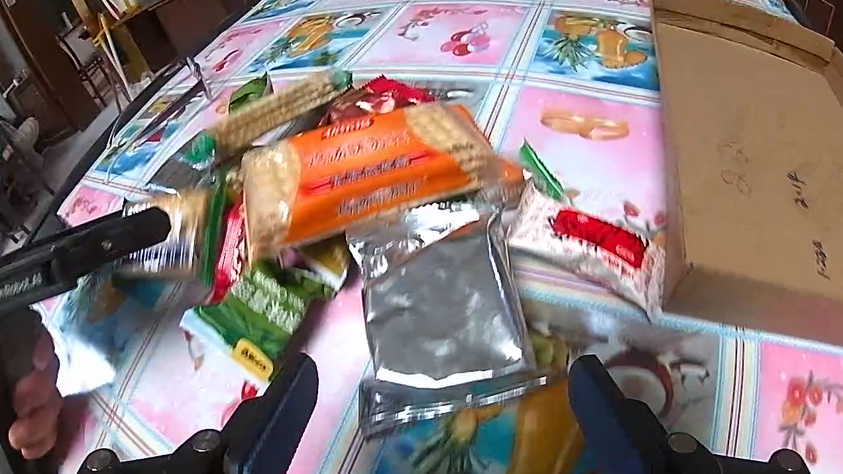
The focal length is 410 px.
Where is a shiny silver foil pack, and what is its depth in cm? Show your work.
Position in the image: (442, 311)
Edge pixels: (366, 329), (516, 289)
Apparent size = sqrt((516 - 366)^2 + (329 - 289)^2) = 155 px
Real size ≈ 5.7 cm
Distance from the camera = focal length * real size / apparent size = 410 * 5.7 / 155 = 15.1 cm
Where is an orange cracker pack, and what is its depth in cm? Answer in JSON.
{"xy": [309, 185], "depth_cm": 16.2}
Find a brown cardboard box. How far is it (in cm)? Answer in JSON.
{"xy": [751, 242], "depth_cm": 16.1}
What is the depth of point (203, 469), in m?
0.060
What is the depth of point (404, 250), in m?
0.159
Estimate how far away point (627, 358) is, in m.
0.149
